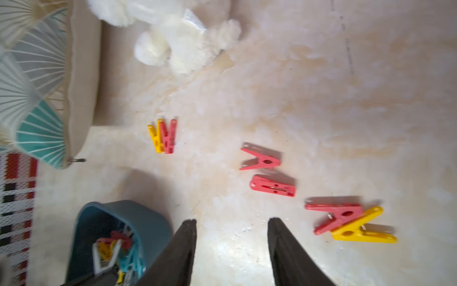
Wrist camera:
Prompt: Should the gripper go up or down in the onboard camera view so it's aimed squarely at the white plush toy?
1) down 2) up
Response: 2

Prompt: How far would my fingertips travel in a straight line to get to the red clothespin @ (x=260, y=184)?
1) 183 mm 2) 76 mm 3) 118 mm 4) 284 mm
Response: 3

Prompt: Which side of the fingers is the yellow clothespin @ (x=350, y=232) on, and how far over?
1) left by 126 mm 2) right by 126 mm
Response: 2

Prompt: You're trying to reach the white plush toy. Move left or right?
1) right 2) left
Response: 2

Prompt: What's the remaining forward stroke to the yellow clothespin @ (x=350, y=232)?
1) 78 mm 2) 54 mm 3) 25 mm 4) 37 mm
Response: 2

Prompt: Along the viewing direction, how far away is the white plush toy?
1) 361 mm 2) 188 mm 3) 690 mm
Response: 2

